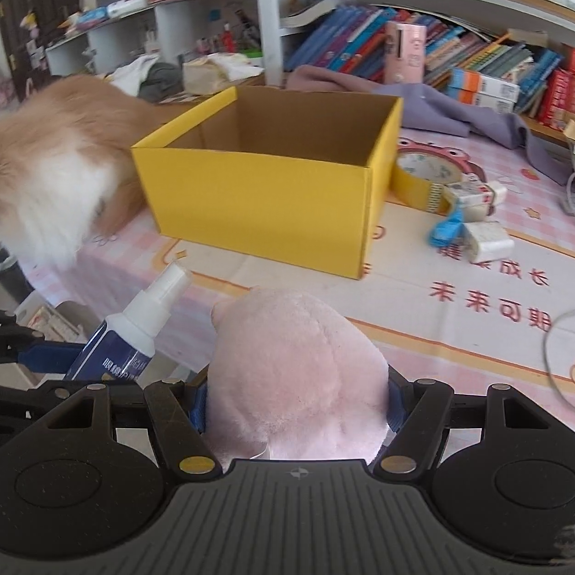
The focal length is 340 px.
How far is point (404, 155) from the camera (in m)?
0.415
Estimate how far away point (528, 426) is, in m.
0.066
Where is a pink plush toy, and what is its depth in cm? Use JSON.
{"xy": [295, 373], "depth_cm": 9.6}
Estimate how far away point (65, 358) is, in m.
0.153
